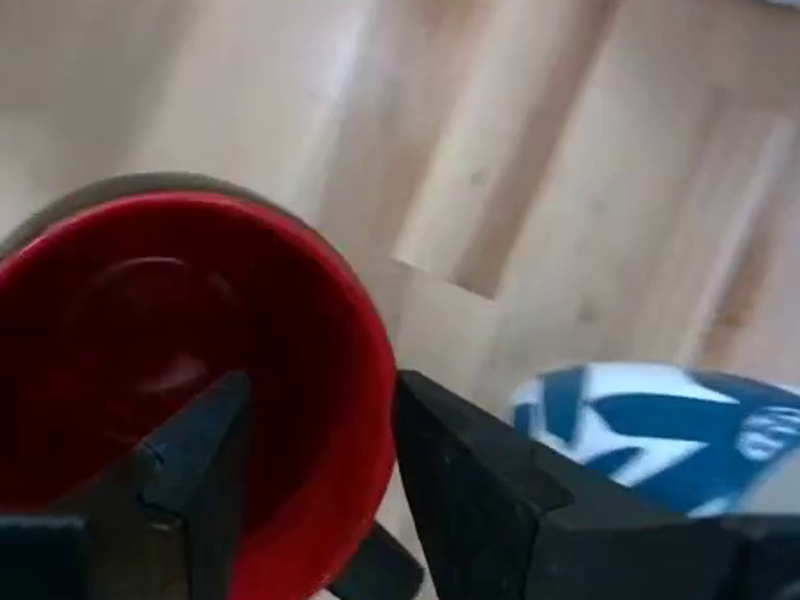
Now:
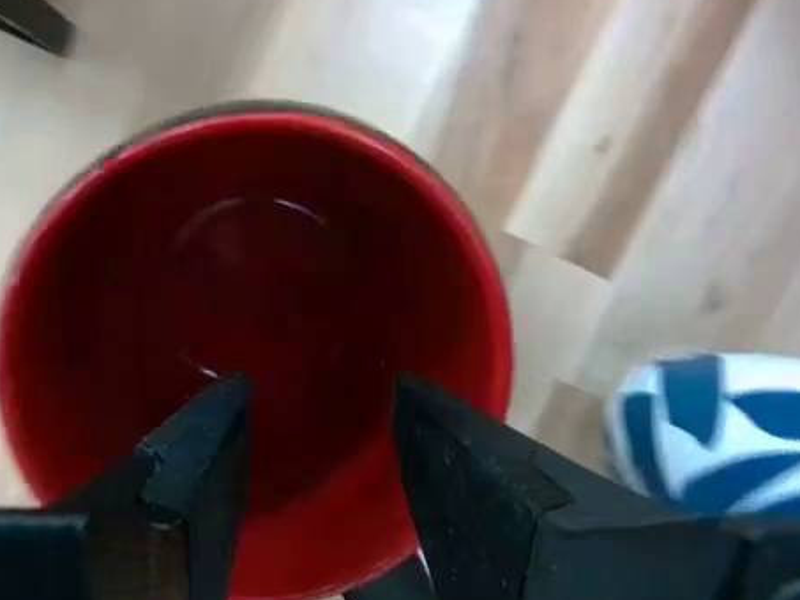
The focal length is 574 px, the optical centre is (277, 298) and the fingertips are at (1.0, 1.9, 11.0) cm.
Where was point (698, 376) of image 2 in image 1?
[567, 386]
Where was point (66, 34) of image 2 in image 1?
out of view
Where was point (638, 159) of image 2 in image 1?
[510, 190]
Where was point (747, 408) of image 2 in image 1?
[604, 412]
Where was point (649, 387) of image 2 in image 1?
[531, 397]
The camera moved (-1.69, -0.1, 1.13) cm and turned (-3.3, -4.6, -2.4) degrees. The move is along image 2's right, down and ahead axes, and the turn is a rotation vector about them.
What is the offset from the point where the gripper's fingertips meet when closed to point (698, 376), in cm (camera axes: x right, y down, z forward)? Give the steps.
In image 1: (567, 386)
Lens distortion: small
With the camera's turn undone = (567, 386) rotated by (3.3, 4.6, 2.4) degrees = (621, 369)
Disparity in x = 621 − 698 = -77 px
Pixels from centre = 621 − 277 = 344 px
Depth = (focal length × move right − pixels from centre × move ahead) / disparity = (574 × (-1.69) − 344 × 1.13) / (-77) = (-970.06 − 388.72) / (-77) = -1358.78 / (-77) = 17.6 cm
Right of the camera ≈ 13.1 cm
Down from the camera ≈ 2.5 cm
Offset = (right, down, depth) − fingertips = (13.1, 2.5, 17.6) − (1.0, 1.9, 11.0) = (12.1, 0.6, 6.6) cm
Between the fingers? no
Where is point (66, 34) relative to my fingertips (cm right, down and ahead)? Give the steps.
In image 1: out of view, so can't triangulate
Estimated depth ≈ 18.1 cm
Right of the camera = (x − centre x) × depth / focal length = (66 − 277) × 18.1 / 574 = -6.7 cm
Down from the camera = (y − centre y) × depth / focal length = (34 − 298) × 18.1 / 574 = -8.3 cm
Offset = (right, down, depth) − fingertips = (-6.7, -8.3, 18.1) − (1.0, 1.9, 11.0) = (-7.7, -10.2, 7.1) cm
Between the fingers? no
